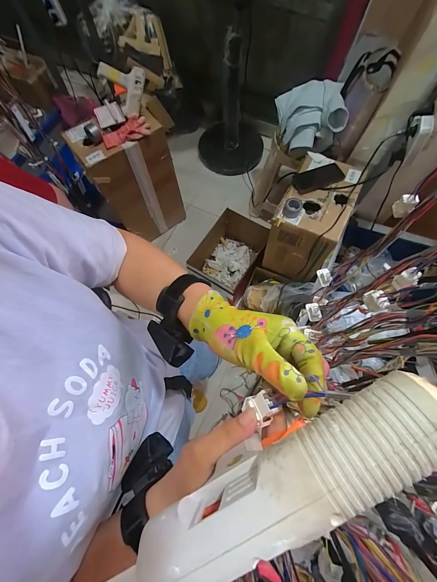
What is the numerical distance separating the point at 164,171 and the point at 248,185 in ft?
1.904

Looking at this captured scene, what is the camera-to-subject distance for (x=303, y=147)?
39.36 inches

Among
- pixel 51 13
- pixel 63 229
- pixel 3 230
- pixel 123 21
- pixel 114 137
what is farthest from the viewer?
pixel 123 21

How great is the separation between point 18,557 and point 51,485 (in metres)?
0.041

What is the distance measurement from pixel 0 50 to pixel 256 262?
1.887 meters

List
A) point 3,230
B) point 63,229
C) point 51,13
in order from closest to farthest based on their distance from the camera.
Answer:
point 3,230 → point 63,229 → point 51,13

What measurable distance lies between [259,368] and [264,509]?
0.327 feet

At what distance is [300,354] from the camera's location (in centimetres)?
21.4

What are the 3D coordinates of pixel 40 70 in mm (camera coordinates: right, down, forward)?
(-1063, -1322, 1517)

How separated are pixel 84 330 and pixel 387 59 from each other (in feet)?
4.176

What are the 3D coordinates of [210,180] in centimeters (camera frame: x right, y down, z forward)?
(-5.1, -69.3, 158.3)

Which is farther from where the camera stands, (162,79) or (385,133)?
(162,79)

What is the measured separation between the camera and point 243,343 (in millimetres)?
219

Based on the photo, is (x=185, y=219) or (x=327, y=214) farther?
(x=185, y=219)

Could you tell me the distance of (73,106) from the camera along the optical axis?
1.393 meters

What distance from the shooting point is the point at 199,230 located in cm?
151.3

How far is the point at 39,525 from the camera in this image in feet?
0.619

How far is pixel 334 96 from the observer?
0.952 meters

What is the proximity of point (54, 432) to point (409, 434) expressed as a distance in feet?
0.859

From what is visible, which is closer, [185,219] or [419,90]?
[419,90]

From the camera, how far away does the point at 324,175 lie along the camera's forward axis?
85.6 cm

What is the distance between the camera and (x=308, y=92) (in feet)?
3.281

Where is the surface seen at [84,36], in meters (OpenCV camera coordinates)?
(-0.764, -1.457, 1.449)
